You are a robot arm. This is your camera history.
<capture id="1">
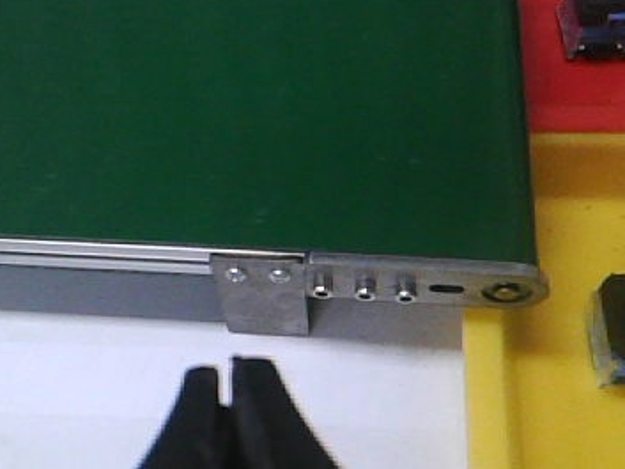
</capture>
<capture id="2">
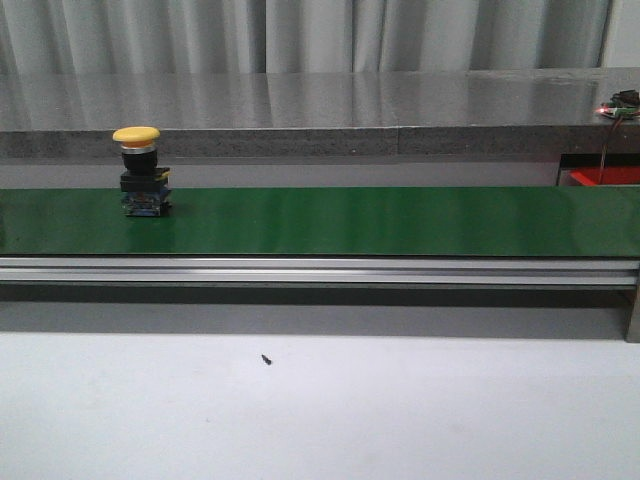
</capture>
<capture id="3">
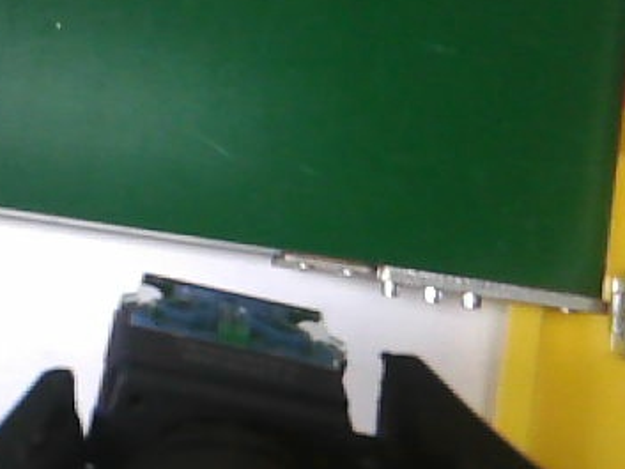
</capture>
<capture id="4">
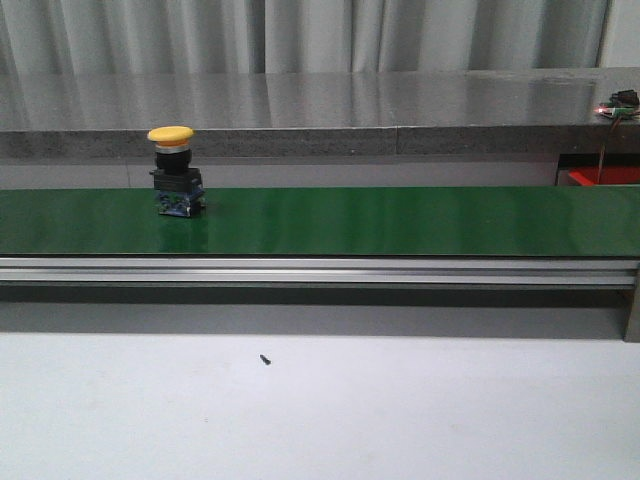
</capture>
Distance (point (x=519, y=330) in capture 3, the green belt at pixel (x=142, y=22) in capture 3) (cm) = 18.3
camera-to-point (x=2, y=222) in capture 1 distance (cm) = 30.8
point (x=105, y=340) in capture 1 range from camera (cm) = 36.4
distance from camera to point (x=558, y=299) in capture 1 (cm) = 36.8
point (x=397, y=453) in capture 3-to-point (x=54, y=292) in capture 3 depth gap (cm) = 26.9
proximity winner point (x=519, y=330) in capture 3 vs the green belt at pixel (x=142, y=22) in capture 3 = green belt at pixel (x=142, y=22) in capture 3
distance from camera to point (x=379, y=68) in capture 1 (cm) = 33.8
